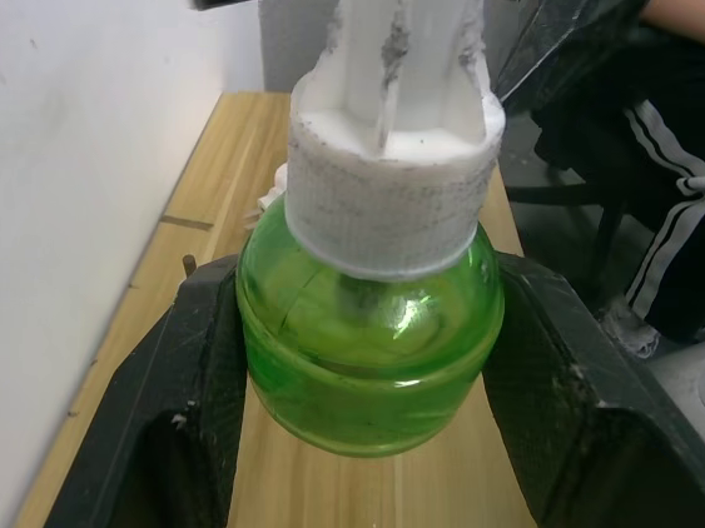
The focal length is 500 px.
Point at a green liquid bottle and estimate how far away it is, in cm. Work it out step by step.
Location: (363, 365)
Opposite edges: (242, 315), (487, 353)
Span in pixels = √((487 − 242)² + (353 − 315)²) = 248 px
True span ≈ 3.5 cm
Distance from the camera = focal length × true span / span in pixels = 500 × 3.5 / 248 = 7.1 cm
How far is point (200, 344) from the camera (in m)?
0.065
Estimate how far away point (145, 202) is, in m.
0.393
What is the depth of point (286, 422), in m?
0.078
